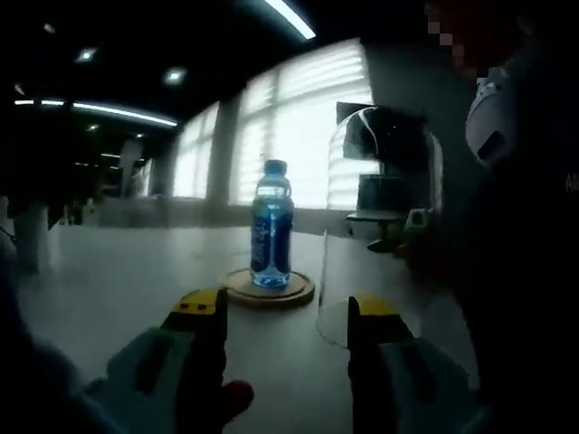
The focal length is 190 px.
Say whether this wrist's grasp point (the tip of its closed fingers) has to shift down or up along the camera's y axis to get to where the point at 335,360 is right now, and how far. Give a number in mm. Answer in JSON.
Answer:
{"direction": "down", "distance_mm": 96}

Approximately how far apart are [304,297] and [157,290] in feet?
0.793

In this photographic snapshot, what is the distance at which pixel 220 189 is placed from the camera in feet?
8.163

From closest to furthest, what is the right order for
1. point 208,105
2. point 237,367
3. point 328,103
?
point 237,367 < point 328,103 < point 208,105

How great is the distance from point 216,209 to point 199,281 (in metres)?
2.371

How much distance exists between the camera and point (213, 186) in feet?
8.552

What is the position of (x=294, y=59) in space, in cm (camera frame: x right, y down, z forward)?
(-0.4, -194.2, 190.4)

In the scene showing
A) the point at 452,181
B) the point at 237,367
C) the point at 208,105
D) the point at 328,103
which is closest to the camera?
the point at 237,367

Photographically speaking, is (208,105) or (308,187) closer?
(308,187)

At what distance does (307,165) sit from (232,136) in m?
1.371

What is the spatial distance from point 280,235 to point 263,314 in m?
0.121

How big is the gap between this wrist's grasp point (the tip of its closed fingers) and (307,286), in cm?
20.8

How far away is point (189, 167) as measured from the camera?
3.181 meters

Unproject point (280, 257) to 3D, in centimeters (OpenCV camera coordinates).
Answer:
(-2.2, 7.4, 29.6)

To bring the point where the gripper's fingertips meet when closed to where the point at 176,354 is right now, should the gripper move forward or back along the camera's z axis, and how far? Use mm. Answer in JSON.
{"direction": "back", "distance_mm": 82}

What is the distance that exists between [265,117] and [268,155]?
525 mm

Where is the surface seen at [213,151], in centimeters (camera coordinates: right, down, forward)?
(-127.2, -91.6, 270.0)

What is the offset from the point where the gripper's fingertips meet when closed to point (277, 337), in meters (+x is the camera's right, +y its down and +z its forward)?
(-0.017, 0.092, 0.055)

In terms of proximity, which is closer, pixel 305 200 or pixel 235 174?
pixel 305 200

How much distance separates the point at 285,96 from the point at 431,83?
1567 mm

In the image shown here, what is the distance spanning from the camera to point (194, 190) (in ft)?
9.764

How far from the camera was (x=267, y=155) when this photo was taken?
2.021 metres

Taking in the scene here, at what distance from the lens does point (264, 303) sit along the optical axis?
248mm

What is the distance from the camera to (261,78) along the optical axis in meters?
2.224

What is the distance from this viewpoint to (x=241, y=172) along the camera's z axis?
2.256 m

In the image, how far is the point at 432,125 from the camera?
39.03 inches
